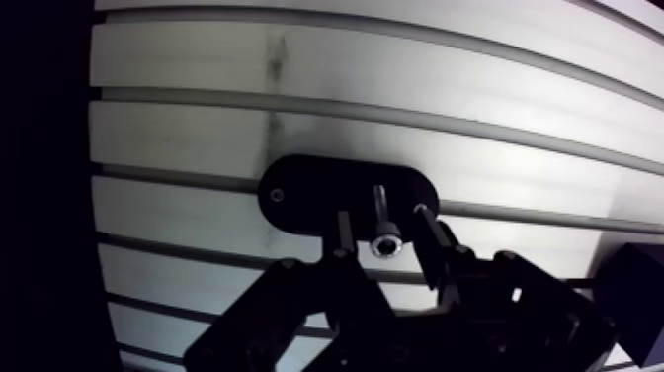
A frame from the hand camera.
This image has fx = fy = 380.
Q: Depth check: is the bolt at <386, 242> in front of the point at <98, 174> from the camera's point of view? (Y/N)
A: Y
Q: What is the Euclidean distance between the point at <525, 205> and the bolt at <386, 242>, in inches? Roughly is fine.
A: 4
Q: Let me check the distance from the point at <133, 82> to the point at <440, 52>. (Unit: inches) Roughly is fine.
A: 7
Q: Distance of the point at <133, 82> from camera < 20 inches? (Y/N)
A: Y
